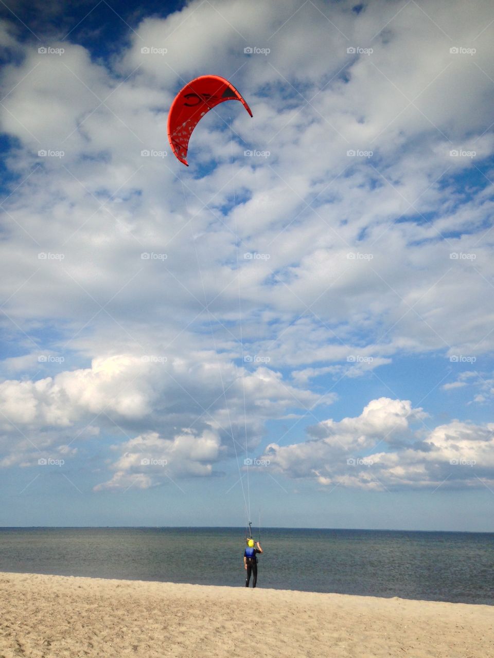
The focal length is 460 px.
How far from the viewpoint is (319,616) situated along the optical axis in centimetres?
1123

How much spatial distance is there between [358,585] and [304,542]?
186 feet

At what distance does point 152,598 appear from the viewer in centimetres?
1261

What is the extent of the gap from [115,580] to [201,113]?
16.5m

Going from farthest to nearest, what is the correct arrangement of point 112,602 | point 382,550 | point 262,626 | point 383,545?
point 383,545
point 382,550
point 112,602
point 262,626

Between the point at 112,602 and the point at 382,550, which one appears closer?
the point at 112,602

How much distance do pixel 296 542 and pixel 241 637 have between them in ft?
222

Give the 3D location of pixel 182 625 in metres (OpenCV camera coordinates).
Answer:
(-1.32, 6.13, 9.56)

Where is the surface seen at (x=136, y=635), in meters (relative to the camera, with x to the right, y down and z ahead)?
(-2.03, 5.65, 8.51)

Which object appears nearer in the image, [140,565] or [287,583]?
[287,583]

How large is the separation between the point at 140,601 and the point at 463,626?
26.4ft

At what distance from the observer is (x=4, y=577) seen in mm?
16156

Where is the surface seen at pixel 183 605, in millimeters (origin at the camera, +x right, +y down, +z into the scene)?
(-1612, 7088, 11828)

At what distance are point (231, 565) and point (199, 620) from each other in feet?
68.7

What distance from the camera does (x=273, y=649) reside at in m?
8.15

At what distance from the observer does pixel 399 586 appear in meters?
22.2

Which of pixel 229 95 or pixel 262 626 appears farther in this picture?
pixel 229 95

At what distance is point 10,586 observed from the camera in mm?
13727

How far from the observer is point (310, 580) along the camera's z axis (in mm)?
22688

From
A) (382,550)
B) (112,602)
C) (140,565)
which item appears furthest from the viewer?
(382,550)

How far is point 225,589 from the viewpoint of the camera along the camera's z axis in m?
15.0

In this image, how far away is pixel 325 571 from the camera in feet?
88.4

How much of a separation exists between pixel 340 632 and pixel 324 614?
191 cm
